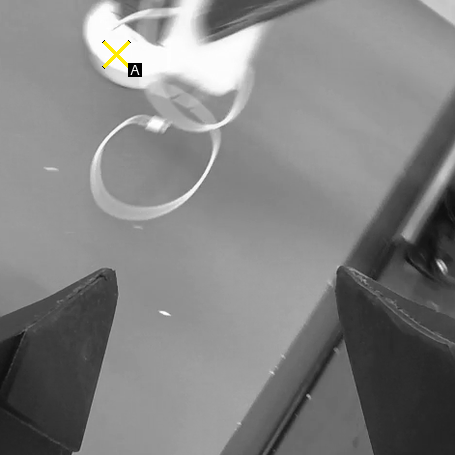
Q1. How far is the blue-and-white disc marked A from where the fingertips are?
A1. 342 mm

